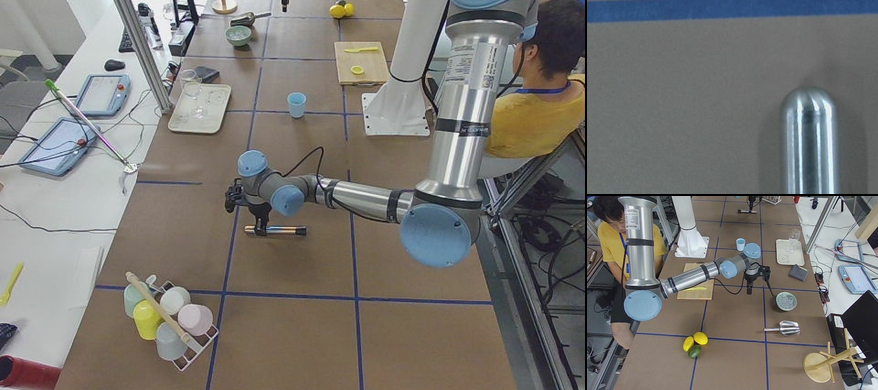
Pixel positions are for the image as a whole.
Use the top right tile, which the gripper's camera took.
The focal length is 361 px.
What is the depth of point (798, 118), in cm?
15.7
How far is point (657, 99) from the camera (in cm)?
16.8
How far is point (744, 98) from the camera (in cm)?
16.5
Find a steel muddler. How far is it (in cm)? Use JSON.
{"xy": [812, 173], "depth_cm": 15.4}
